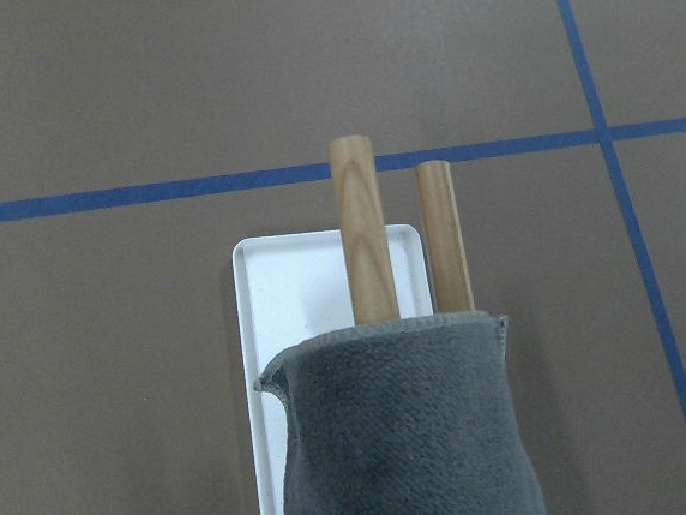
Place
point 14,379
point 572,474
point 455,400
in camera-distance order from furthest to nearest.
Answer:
point 572,474, point 14,379, point 455,400

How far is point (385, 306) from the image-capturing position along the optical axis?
17.7 centimetres

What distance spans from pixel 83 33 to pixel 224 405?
0.218 metres

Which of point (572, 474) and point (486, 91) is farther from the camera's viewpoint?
point (486, 91)

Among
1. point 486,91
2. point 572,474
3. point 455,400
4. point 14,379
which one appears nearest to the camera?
point 455,400

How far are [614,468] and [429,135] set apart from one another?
0.746 ft

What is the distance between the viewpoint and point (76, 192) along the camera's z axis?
29.2 centimetres

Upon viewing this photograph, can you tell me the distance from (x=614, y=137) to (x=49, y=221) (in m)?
0.351

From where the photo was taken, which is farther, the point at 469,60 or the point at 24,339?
the point at 469,60

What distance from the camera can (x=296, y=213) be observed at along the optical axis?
12.43 inches

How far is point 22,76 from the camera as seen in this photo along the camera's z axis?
0.298m

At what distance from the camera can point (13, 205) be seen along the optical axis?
11.19 inches

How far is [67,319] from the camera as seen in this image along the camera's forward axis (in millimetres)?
279

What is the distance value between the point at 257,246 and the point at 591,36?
280mm

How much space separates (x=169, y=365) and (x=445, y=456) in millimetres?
169

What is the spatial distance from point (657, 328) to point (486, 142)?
161 mm

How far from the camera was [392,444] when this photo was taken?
0.539ft

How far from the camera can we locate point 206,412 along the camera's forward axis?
284 millimetres

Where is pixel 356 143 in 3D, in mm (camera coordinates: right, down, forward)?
(4, -37, 182)

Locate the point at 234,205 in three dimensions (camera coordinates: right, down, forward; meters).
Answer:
(-0.060, -0.028, 0.309)

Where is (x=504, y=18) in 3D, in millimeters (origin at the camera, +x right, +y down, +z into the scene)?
(109, -161, 375)

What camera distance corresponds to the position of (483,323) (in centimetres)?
18.9

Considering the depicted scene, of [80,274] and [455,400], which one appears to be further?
[80,274]
